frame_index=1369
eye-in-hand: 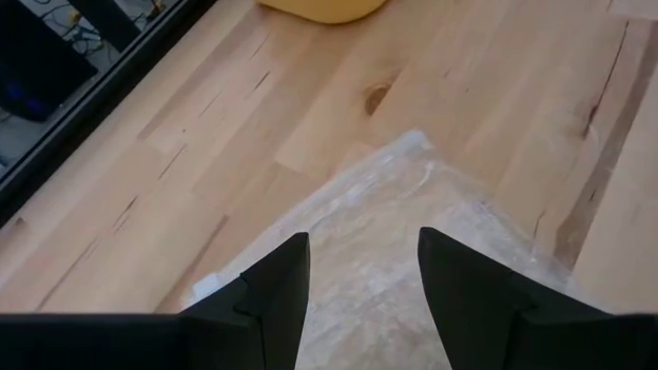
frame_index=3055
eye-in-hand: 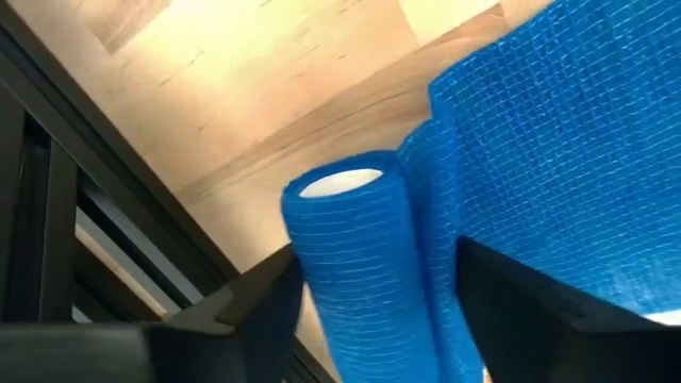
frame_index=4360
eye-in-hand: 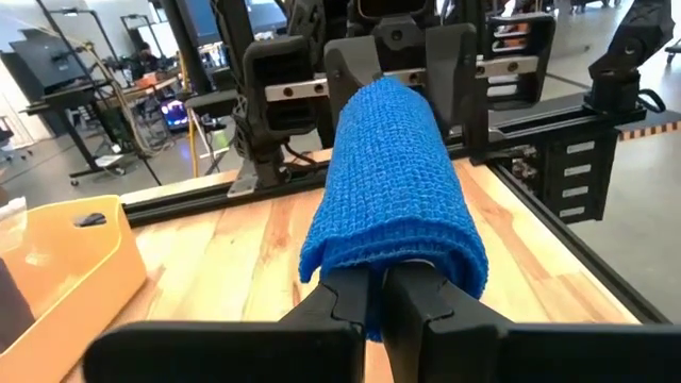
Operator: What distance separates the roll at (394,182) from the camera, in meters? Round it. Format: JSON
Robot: {"answer_m": 0.10}
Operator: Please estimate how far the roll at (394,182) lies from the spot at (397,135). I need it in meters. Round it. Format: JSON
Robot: {"answer_m": 0.03}
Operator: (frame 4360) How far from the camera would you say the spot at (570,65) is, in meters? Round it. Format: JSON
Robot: {"answer_m": 3.78}
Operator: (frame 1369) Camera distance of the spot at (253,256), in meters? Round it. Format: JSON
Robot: {"answer_m": 0.20}
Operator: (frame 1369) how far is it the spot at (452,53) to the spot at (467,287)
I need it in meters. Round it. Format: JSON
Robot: {"answer_m": 0.20}
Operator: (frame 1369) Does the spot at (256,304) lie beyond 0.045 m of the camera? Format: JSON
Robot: {"answer": true}
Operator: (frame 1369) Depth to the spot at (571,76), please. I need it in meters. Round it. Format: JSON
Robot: {"answer_m": 0.20}
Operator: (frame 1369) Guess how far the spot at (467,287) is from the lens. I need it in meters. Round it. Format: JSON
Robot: {"answer_m": 0.07}
